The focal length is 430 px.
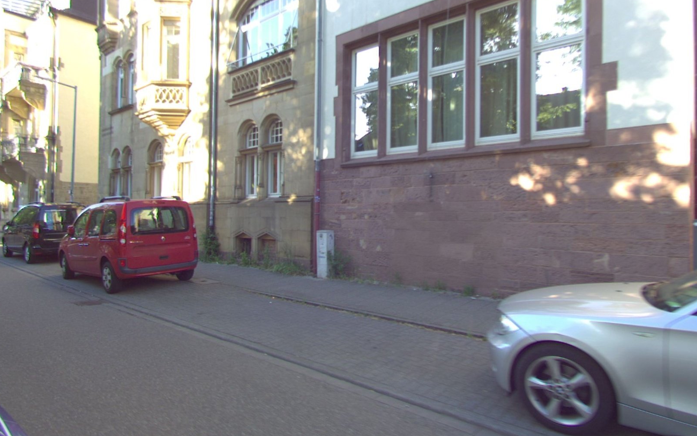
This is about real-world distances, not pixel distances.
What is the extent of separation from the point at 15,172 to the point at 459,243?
89.8ft

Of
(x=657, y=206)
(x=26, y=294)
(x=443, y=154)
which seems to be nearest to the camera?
(x=657, y=206)

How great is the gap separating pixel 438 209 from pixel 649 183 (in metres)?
3.18

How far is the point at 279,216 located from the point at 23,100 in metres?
22.9

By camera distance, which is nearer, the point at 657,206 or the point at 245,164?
the point at 657,206

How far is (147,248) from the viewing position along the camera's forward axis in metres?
8.44

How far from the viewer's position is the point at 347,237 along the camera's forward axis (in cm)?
935

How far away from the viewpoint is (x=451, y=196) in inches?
307

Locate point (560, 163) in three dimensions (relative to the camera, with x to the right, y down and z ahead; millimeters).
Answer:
(3216, -801, 6576)

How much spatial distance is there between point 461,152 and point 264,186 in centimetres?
571

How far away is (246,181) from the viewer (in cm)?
1217

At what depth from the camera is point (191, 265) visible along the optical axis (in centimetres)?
906

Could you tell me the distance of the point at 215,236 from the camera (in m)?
12.5

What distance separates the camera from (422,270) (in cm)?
841

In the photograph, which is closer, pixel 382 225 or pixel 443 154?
pixel 443 154

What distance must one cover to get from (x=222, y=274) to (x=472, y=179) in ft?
20.4

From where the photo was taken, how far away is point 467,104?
7648 mm

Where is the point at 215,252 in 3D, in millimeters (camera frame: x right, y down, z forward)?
(-3839, 954, 12453)

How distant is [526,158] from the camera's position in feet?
22.8

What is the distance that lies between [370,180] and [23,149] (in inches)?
1007

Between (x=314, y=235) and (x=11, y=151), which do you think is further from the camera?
(x=11, y=151)

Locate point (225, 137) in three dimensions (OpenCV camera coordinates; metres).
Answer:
(-3.55, -2.25, 12.36)

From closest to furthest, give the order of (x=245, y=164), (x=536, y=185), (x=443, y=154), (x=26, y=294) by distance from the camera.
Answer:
(x=536, y=185) < (x=443, y=154) < (x=26, y=294) < (x=245, y=164)
